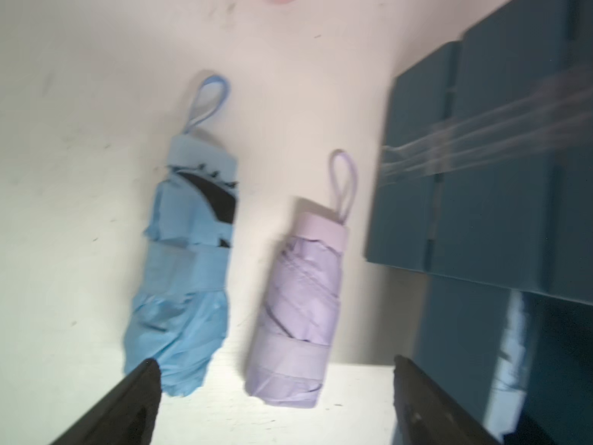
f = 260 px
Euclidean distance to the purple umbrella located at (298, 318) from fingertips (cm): 12.8
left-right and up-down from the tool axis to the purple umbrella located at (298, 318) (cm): right: 1.4, down: 7.8
